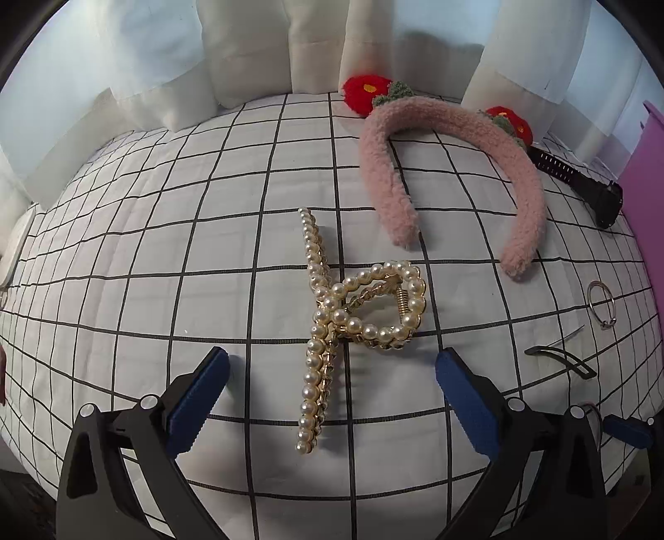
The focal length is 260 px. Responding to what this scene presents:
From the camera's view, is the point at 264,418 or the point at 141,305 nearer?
the point at 264,418

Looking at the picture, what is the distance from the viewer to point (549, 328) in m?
0.12

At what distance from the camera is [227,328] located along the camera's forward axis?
0.12m

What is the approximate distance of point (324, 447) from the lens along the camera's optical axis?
0.10 metres

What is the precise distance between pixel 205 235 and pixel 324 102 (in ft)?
0.59

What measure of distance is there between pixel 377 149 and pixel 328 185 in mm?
40

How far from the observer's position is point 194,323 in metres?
0.12

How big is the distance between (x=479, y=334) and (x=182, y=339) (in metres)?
0.16

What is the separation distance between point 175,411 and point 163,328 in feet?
0.24

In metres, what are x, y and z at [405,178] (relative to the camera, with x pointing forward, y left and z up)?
(0.164, -0.051, 0.069)

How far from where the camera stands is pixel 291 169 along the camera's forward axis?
0.17 meters

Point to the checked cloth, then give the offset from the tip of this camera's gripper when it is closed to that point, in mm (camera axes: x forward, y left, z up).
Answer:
(165, 249), offset (10, 109, 53)

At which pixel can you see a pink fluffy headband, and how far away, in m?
(443, 114), 0.172 m

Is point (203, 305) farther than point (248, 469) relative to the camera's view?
Yes

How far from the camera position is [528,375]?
104 millimetres

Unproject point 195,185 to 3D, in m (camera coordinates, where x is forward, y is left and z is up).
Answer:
(0.165, 0.104, 0.070)

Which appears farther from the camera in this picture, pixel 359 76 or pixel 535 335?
pixel 359 76

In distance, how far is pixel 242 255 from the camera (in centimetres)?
13.8

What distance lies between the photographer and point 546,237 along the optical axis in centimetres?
14.5
